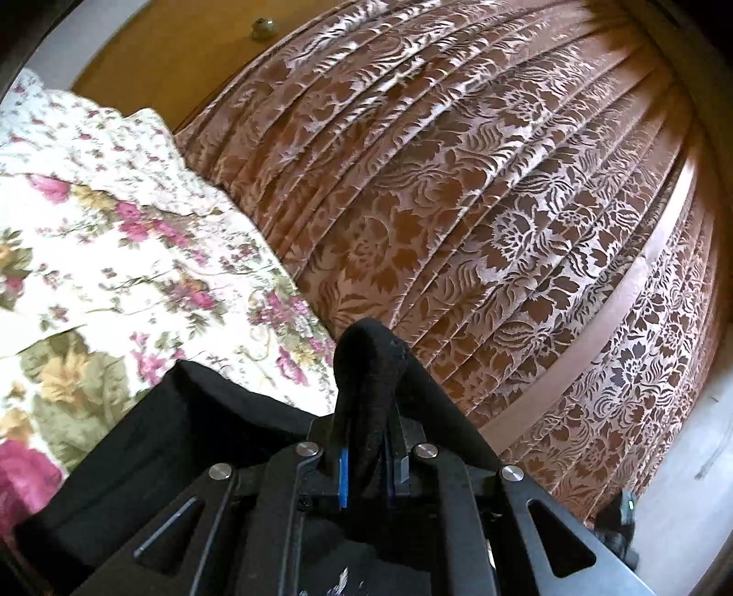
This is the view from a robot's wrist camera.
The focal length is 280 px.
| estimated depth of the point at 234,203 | 499 mm |
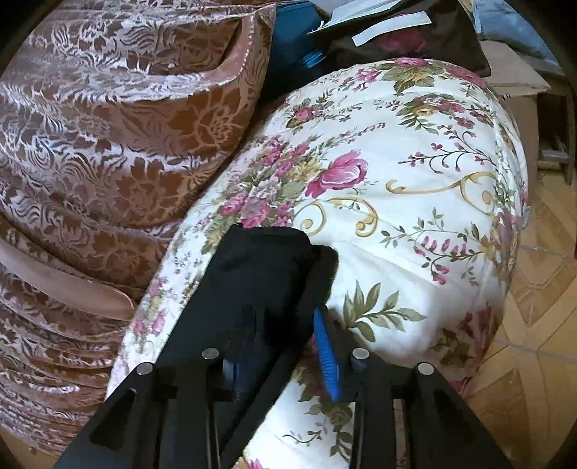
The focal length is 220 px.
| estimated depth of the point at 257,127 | 460 mm |
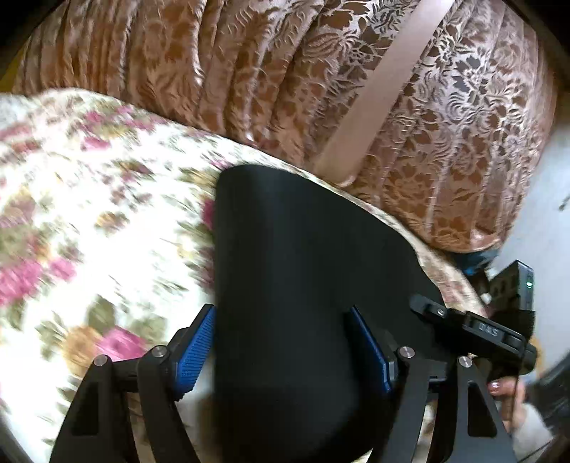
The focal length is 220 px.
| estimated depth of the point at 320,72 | 351 mm |
